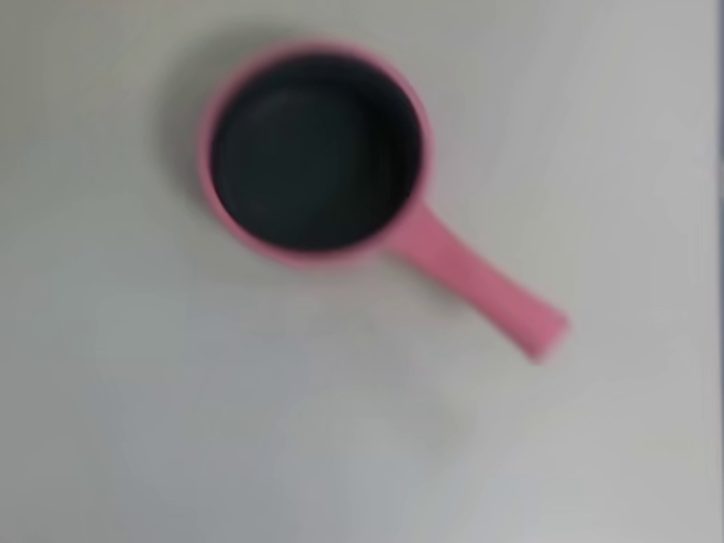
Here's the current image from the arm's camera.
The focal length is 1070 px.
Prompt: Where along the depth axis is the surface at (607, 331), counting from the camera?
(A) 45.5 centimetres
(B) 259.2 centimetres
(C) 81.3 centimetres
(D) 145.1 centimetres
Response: (A)

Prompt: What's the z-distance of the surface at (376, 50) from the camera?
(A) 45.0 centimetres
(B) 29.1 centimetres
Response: (A)

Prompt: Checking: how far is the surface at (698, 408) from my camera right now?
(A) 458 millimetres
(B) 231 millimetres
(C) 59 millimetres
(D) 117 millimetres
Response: (A)

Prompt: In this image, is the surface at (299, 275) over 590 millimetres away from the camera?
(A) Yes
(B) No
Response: (B)

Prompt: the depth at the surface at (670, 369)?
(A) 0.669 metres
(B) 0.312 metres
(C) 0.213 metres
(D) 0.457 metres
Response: (D)

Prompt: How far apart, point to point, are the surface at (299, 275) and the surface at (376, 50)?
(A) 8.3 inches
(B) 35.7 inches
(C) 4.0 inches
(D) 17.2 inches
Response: (C)

